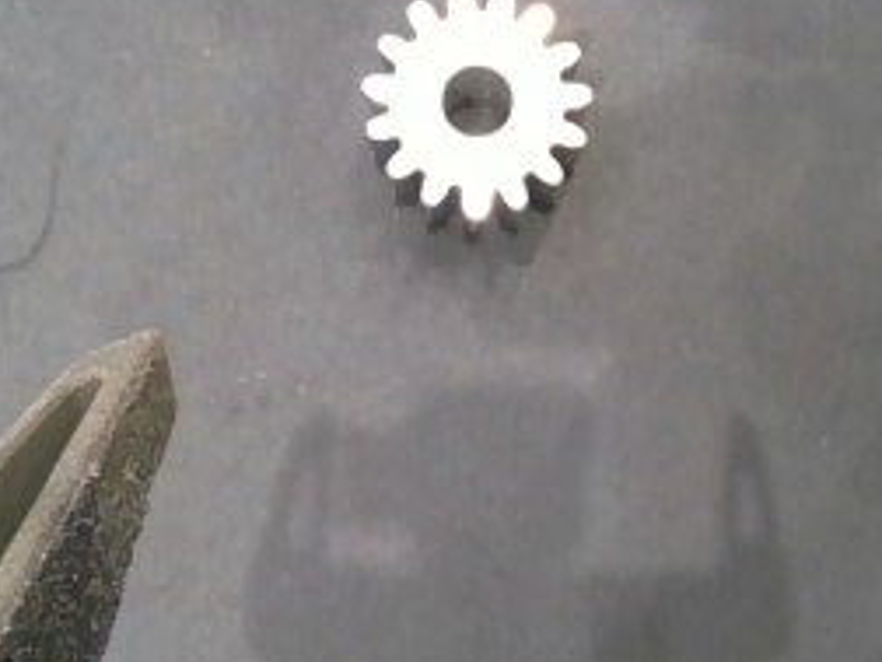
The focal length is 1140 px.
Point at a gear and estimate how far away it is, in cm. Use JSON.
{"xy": [477, 96], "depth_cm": 26.4}
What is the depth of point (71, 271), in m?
0.277
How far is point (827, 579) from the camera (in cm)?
28.3
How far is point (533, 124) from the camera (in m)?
0.251
